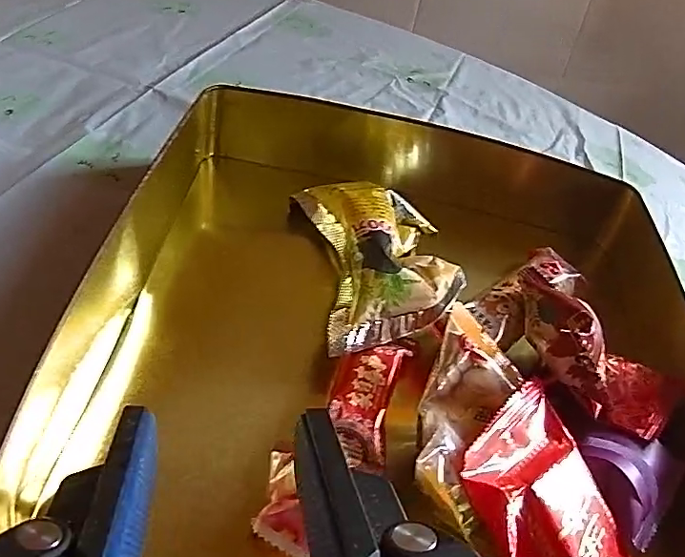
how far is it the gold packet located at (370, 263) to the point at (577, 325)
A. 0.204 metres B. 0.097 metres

B

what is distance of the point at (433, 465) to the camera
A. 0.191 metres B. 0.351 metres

A

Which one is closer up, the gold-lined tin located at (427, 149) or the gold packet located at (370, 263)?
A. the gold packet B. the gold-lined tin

A

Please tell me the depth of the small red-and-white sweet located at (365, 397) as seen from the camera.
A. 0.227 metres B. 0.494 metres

A

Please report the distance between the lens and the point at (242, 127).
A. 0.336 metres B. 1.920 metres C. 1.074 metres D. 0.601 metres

A

